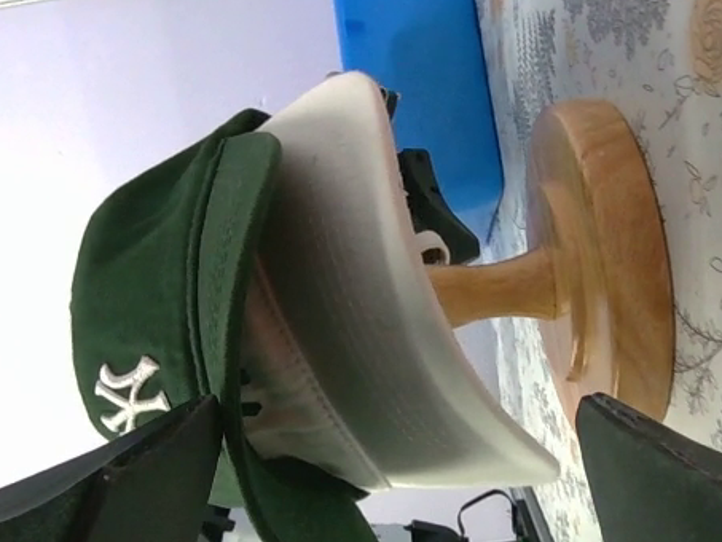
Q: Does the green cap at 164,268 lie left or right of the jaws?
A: Left.
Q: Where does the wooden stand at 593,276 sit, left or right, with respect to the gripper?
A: Right.
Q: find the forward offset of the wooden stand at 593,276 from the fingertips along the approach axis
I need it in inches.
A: 3.1in.
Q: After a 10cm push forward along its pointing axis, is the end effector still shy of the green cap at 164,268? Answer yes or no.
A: No.
